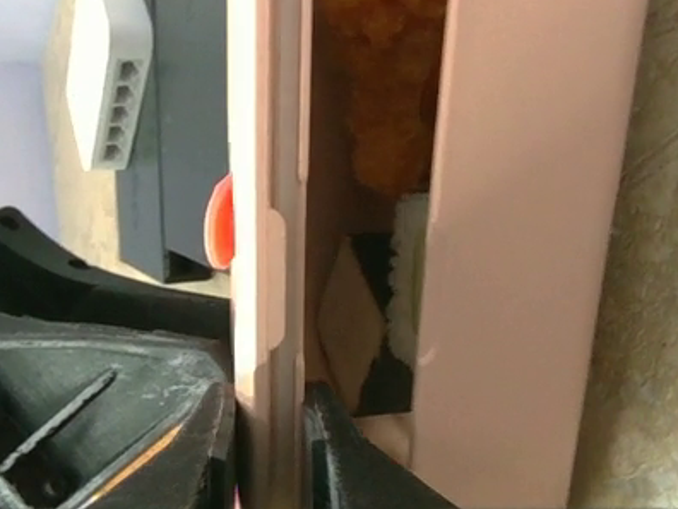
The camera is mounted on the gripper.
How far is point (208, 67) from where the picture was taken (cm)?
about 29.7 cm

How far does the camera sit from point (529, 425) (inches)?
about 5.5 in

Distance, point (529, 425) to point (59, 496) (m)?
about 0.142 m

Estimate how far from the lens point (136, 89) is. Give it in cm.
about 37.4 cm

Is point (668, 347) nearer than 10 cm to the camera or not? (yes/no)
no

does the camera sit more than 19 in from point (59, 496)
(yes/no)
no

